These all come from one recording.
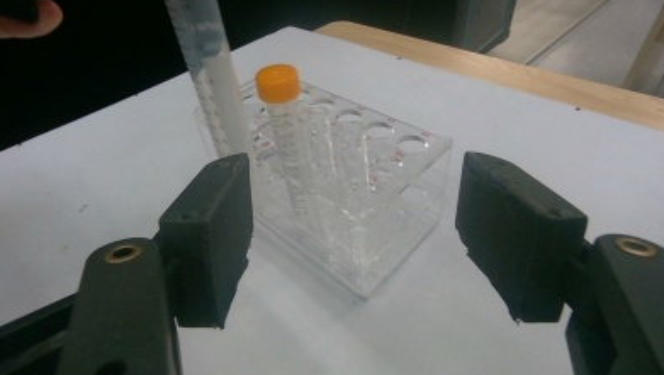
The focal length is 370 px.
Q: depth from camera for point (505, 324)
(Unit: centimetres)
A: 20
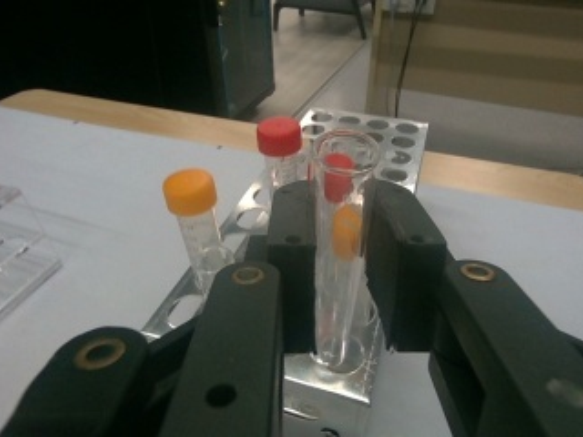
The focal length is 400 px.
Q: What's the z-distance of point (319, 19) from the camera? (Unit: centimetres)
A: 375
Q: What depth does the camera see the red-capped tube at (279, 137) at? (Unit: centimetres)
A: 18
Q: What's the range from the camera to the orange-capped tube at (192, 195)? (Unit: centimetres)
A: 16
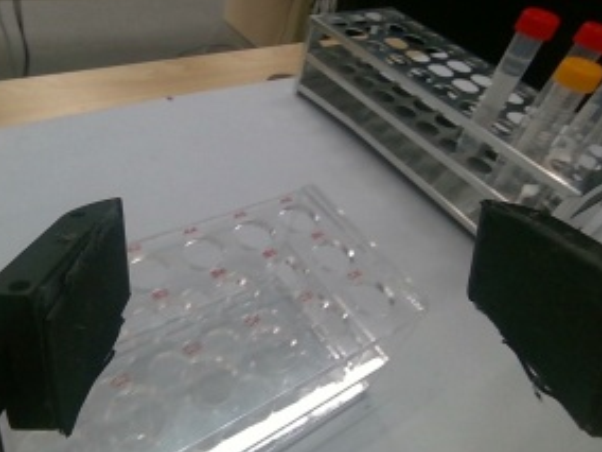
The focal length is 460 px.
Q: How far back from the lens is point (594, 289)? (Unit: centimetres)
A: 7
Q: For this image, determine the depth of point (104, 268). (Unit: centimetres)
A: 8
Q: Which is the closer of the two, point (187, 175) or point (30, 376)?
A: point (30, 376)
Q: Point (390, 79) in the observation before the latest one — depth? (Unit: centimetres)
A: 146
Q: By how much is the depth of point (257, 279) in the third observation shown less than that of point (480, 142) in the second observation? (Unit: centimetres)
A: 172
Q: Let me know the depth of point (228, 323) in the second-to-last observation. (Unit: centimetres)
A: 6
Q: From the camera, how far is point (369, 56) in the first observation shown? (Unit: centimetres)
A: 45
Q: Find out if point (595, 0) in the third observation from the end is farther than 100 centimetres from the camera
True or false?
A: true
